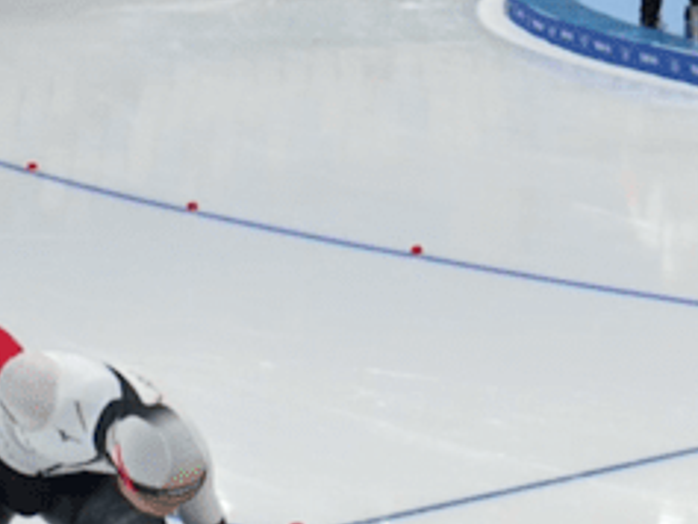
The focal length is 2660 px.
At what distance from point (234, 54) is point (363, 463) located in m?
8.74

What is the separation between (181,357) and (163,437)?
364 centimetres

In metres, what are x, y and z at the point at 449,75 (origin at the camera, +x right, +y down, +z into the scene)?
(0.53, -1.00, 14.20)

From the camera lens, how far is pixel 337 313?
834 centimetres

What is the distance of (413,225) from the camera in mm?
9799

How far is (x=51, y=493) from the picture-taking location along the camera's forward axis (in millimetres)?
4499

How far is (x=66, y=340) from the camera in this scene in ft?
26.2

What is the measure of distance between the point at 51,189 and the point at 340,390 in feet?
11.9

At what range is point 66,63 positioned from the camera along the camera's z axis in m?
14.7

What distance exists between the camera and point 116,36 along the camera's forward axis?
629 inches

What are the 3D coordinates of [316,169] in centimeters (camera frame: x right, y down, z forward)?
(-13, -38, 1109)

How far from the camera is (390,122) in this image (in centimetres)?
1245

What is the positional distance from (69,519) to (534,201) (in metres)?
5.93

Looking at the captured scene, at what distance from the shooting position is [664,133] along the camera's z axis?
12040 mm

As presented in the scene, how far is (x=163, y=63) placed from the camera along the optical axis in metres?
14.7

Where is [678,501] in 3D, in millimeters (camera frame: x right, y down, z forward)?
(770, 561, 6179)
